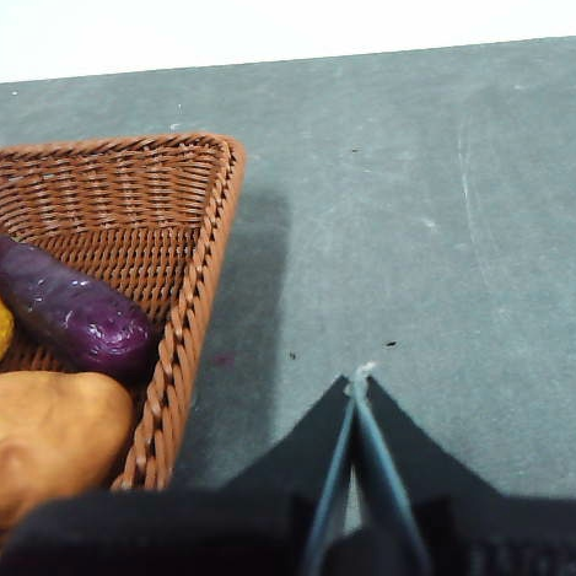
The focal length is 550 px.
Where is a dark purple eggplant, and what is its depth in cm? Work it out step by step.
Position in the image: (71, 311)
Edges: (43, 344), (87, 275)
Size in pixels = √((87 − 43)² + (344 − 275)²) = 82 px
Physical size ≈ 3.6 cm
Depth = focal length × physical size / size in pixels = 550 × 3.6 / 82 = 24.1 cm
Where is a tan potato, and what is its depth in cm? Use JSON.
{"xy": [27, 442], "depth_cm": 17.9}
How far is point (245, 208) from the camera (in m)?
0.414
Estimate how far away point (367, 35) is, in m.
0.692
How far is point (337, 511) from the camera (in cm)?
9.7
